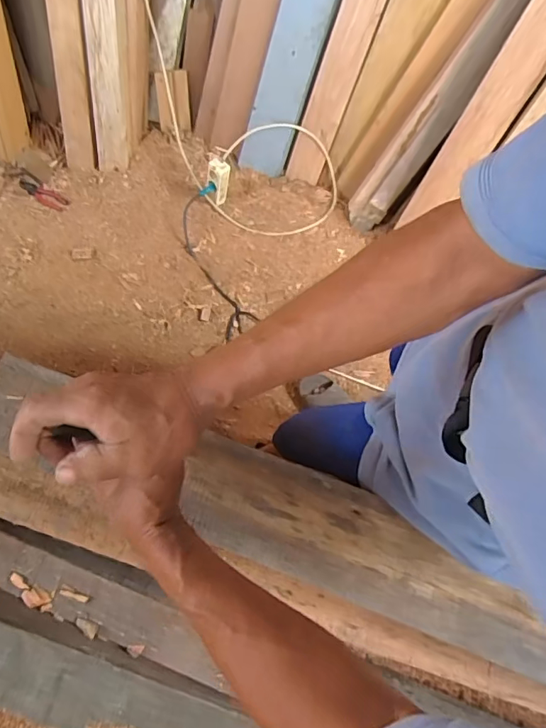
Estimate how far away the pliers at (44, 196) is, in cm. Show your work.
Opposite edges: (18, 181), (68, 206)
Actual span across the view ≈ 17.4 cm
Apparent span = √((68 - 18)² + (206 - 181)²) = 56 px
Focal length ≈ 470 px
Depth = focal length · actual span / apparent span = 470 · 17.4 / 56 = 146.0 cm
